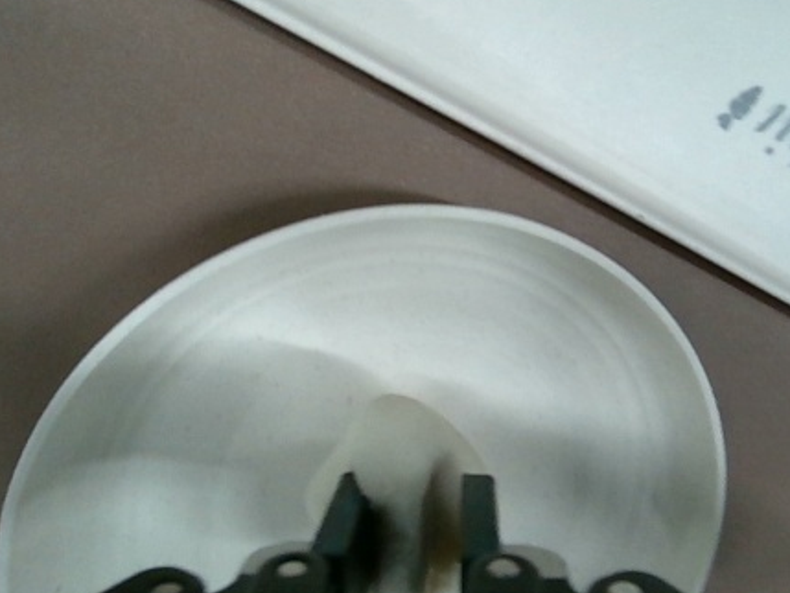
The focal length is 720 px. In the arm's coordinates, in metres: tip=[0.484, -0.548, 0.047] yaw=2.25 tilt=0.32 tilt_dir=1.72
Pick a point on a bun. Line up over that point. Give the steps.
Bun: at (400, 444)
Going straight down, the gripper lands at: (415, 544)
Gap right in the picture ~ -0.003 m
Gap up in the picture ~ 0.024 m
Picture right, in the arm's axes = (cos(yaw), sin(yaw)) = (cos(2.25), sin(2.25)) = (-0.628, 0.778)
Picture up, in the arm's axes = (-sin(yaw), cos(yaw)) = (-0.778, -0.628)
Move = gap right * picture right + gap up * picture up = -0.003 * (-0.628, 0.778) + 0.024 * (-0.778, -0.628) = (-0.017, -0.017) m
Target = tip + move = (0.484, -0.548) + (-0.017, -0.017) = (0.467, -0.565) m
Length of the move = sqrt((-0.017)**2 + (-0.017)**2) = 0.024 m
Lined up before moving (within 0.02 m)? 0.024 >= 0.02, so no
